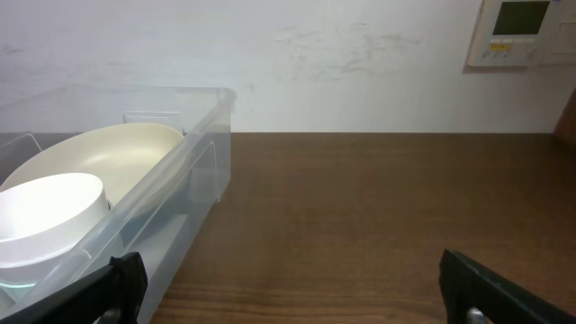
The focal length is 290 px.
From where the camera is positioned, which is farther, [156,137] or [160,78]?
[160,78]

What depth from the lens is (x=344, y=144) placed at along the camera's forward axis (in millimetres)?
575

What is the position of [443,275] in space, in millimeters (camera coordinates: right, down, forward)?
(48, 35, 88)

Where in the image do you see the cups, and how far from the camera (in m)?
(49, 211), 0.240 m

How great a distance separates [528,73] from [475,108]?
106mm

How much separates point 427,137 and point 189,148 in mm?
508

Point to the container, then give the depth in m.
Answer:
[193,153], 0.284 m

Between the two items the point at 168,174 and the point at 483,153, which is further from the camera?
the point at 483,153

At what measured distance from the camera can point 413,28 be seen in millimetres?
525

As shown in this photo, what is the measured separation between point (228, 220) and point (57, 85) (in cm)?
50.2

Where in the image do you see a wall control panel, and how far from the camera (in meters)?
(522, 31), 0.512 meters

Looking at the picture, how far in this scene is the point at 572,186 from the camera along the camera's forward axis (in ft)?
1.443

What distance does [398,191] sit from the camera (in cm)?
43.3

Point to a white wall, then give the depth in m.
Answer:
(360, 63), 0.558 m

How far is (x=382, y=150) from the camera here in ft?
1.805

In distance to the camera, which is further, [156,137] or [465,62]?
[465,62]

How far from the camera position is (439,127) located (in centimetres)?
61.9

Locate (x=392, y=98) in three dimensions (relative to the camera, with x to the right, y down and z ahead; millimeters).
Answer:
(218, -126, 591)

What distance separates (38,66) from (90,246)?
61.2 cm

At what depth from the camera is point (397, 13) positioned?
1.683ft

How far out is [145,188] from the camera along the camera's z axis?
0.208m
